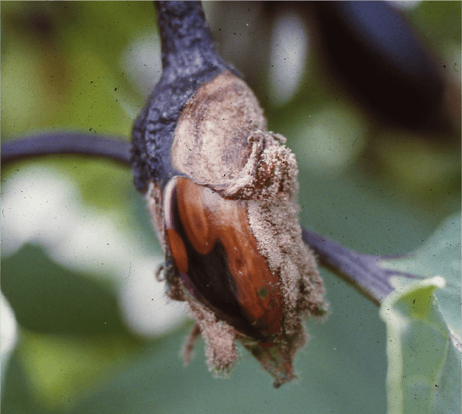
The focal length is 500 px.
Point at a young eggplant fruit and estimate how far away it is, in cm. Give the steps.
Pixel: (235, 230)
Opposite edges: (207, 82), (274, 384)
Size in the image = sqrt((274 - 207)**2 + (384 - 82)**2) = 309 px
Physical size ~ 7.2 cm
Distance = focal length * physical size / size in the image = 500 * 7.2 / 309 = 11.7 cm
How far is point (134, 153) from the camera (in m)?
0.125
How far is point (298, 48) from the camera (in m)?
0.117
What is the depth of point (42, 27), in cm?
12.3
